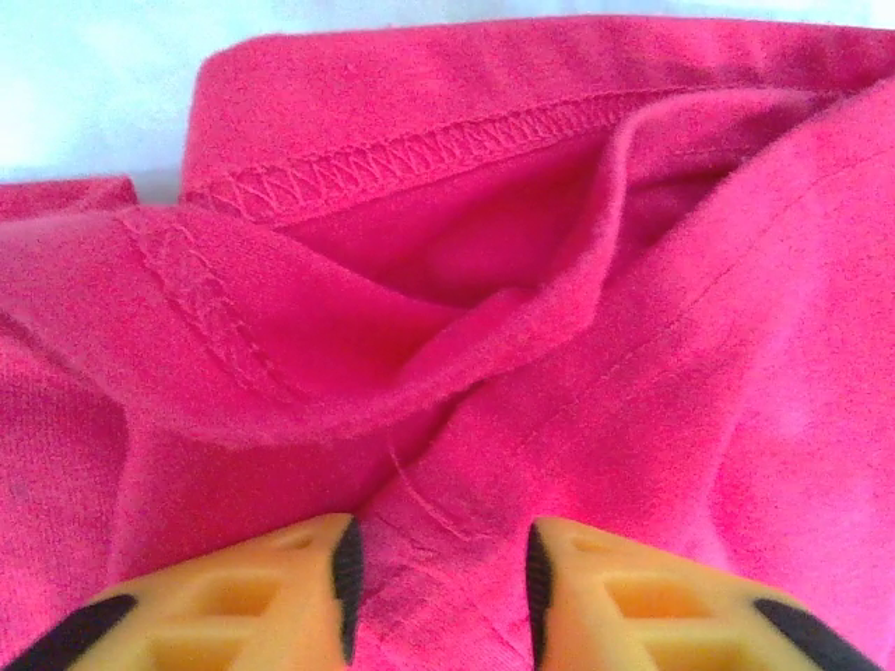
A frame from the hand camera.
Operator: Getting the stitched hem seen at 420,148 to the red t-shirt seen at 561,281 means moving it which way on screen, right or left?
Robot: right
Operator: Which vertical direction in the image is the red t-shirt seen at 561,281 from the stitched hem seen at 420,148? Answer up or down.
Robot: down
